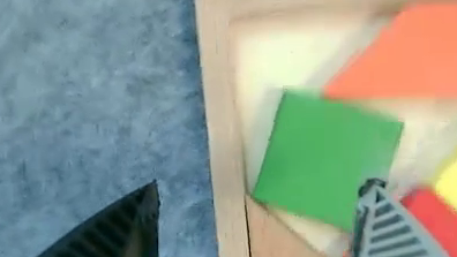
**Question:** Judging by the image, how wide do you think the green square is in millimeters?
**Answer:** I'd say 33 millimetres.

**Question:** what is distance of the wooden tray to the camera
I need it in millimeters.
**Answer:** Its depth is about 162 millimetres.

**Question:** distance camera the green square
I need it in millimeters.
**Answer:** Approximately 154 millimetres.

